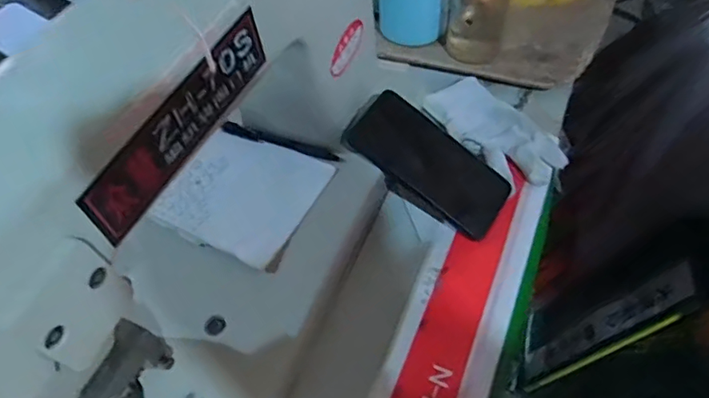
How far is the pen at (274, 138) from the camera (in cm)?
54.2
